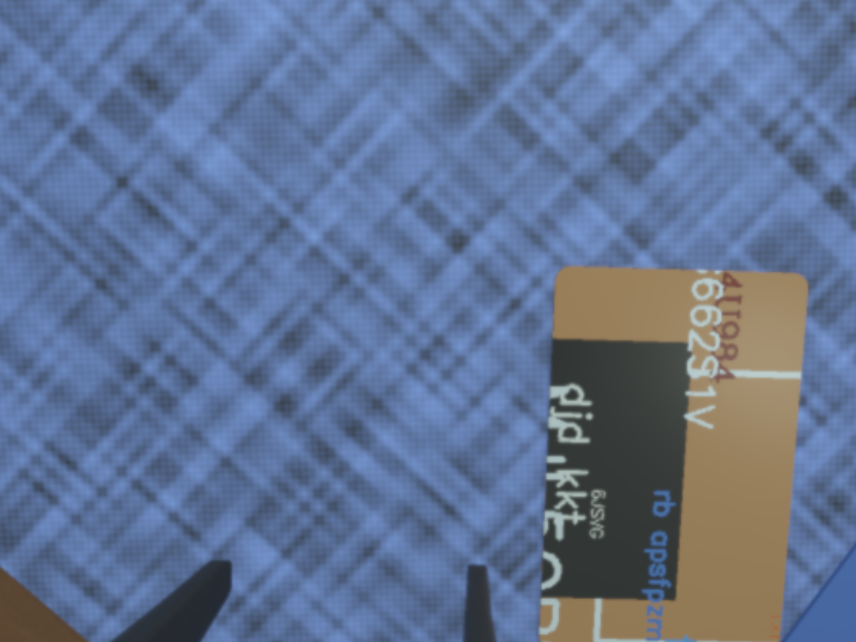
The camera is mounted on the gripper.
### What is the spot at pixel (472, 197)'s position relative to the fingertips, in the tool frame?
The fingertips need to go 0.7 inches right, 2.4 inches up and 1.6 inches forward.

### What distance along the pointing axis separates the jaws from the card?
Roughly 1.7 inches.

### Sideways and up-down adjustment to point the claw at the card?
Just 2.4 inches right and 0.1 inches up.

